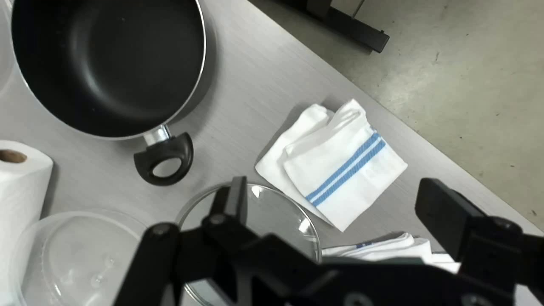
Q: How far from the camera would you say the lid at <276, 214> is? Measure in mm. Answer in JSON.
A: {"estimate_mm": 508}
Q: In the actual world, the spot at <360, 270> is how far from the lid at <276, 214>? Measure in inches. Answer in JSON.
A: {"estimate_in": 16.6}
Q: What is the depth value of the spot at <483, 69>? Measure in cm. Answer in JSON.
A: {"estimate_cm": 131.0}
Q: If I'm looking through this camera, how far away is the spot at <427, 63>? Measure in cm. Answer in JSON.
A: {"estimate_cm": 132.5}
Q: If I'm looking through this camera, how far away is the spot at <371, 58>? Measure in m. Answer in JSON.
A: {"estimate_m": 1.342}
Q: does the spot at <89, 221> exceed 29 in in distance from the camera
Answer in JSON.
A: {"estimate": false}
